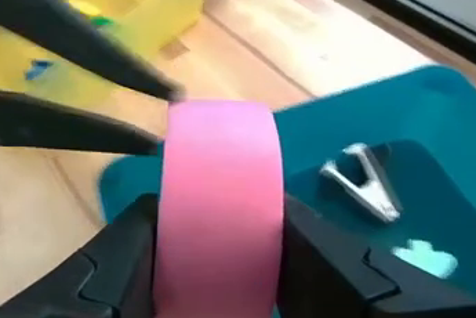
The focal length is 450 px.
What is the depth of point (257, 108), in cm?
10.6
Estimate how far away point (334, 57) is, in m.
0.41
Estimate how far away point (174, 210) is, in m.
0.09
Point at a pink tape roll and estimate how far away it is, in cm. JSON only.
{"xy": [221, 208], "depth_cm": 8.6}
